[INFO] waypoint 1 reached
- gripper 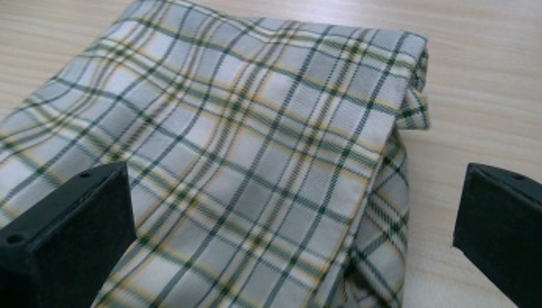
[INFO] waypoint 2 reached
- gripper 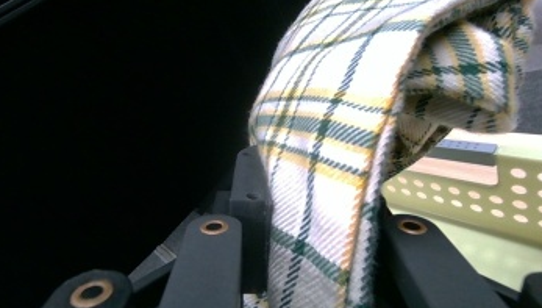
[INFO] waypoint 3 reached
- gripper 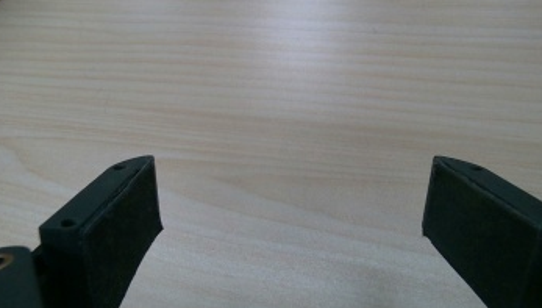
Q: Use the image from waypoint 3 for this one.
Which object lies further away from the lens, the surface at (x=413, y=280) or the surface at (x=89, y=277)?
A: The surface at (x=413, y=280)
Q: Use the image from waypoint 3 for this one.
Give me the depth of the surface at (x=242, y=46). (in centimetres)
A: About 21.6 cm
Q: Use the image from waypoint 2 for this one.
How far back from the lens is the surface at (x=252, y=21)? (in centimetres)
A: About 136.0 cm
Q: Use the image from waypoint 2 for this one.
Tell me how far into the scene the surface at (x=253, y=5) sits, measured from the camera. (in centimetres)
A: About 134.6 cm
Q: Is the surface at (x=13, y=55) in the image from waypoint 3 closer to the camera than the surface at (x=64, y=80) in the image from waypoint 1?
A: No
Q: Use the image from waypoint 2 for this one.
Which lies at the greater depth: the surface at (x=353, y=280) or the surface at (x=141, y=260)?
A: The surface at (x=141, y=260)
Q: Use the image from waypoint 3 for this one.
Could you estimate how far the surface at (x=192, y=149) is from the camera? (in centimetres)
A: About 17.2 cm
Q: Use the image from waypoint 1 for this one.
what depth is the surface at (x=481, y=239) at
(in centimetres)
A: About 8.5 cm
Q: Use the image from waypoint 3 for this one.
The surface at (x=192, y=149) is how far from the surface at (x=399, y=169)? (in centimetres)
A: About 10.1 cm
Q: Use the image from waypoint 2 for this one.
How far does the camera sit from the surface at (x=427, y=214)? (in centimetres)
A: About 31.6 cm
